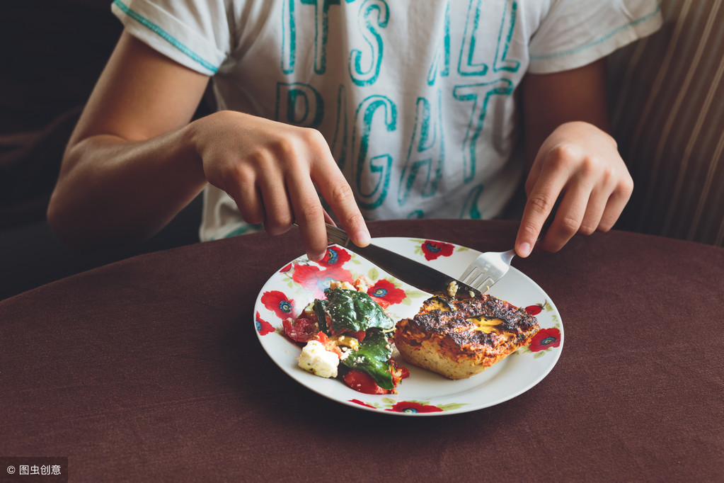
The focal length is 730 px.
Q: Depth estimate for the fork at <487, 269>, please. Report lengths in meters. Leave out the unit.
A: 0.632
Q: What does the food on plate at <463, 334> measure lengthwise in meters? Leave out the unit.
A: 0.109
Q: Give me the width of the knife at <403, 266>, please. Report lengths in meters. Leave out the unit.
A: 0.018
